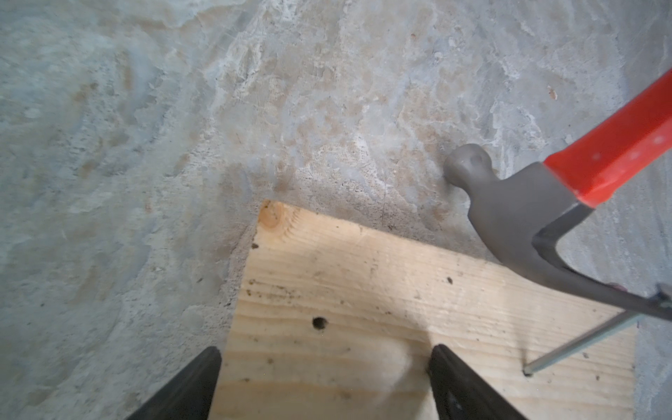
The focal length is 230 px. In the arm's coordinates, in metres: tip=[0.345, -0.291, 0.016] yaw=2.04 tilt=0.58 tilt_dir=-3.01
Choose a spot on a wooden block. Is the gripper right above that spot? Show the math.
Wooden block: at (363, 284)
Where the gripper would land: (326, 353)
Gap right in the image ≈ 0.014 m
Gap up in the image ≈ 0.027 m
Image right, in the arm's axes = (cos(yaw), sin(yaw)) = (cos(2.04), sin(2.04)) = (-0.452, 0.892)
Image up, in the arm's axes = (-sin(yaw), cos(yaw)) = (-0.892, -0.452)
Move = gap right * image right + gap up * image up = 0.014 * (-0.452, 0.892) + 0.027 * (-0.892, -0.452) = (-0.030, 0.000) m
New position = tip + move = (0.345, -0.291) + (-0.030, 0.000) = (0.315, -0.291) m
Distance to move = sqrt((-0.030)^2 + 0.000^2) = 0.030 m
Lined up (within 0.02 m)? 0.030 >= 0.02, so no
